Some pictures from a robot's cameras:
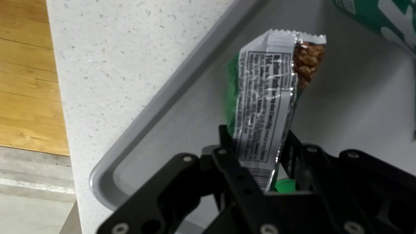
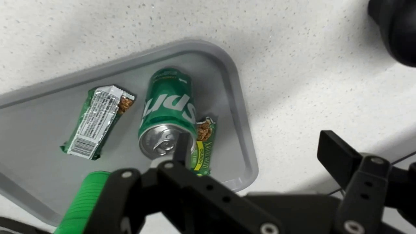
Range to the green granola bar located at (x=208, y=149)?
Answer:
About 35.6 centimetres.
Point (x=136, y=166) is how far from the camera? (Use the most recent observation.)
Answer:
About 39.6 centimetres.
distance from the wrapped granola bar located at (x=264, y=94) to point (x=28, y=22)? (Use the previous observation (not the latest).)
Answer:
About 125.2 centimetres.
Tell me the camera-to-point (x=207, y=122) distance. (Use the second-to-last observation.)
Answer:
About 22.4 centimetres.
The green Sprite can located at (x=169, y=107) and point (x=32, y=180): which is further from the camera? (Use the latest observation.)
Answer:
Point (x=32, y=180).
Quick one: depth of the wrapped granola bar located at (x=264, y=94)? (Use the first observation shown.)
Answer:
About 13.0 centimetres.
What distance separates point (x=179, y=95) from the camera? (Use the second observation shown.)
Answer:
About 24.2 centimetres.
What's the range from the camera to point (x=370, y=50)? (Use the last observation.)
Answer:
About 30.5 centimetres.
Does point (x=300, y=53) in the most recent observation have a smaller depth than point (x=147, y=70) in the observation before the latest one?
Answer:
Nope.
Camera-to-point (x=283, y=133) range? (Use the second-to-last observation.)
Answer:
About 14.0 centimetres.
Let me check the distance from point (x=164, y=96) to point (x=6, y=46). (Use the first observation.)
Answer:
About 128.7 centimetres.
